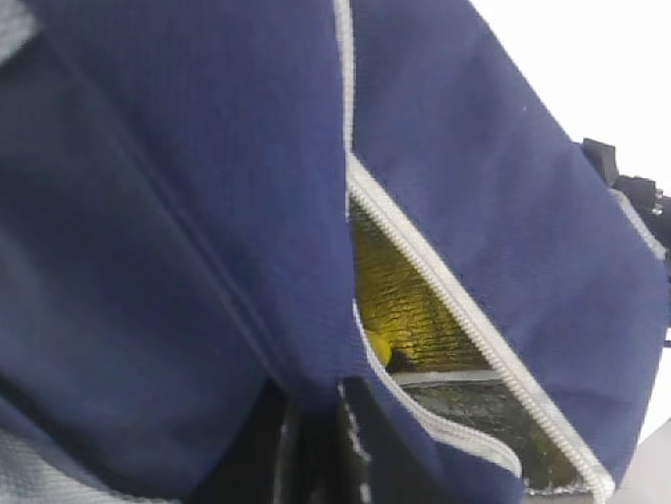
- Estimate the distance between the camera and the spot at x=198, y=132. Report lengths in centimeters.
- Its depth is about 9.0 cm.
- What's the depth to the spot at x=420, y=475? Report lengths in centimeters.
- About 8.5 cm.
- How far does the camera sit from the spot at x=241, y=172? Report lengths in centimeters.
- Roughly 9.3 cm.
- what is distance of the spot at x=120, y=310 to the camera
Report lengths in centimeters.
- Close to 11.2 cm.
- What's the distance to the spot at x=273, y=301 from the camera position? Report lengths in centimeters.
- The spot at x=273, y=301 sits about 9.6 cm away.
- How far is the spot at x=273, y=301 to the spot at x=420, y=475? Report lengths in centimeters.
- Just about 3.1 cm.
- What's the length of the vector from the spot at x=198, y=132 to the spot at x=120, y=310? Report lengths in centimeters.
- approx 3.9 cm
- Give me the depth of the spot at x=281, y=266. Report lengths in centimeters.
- About 9.6 cm.
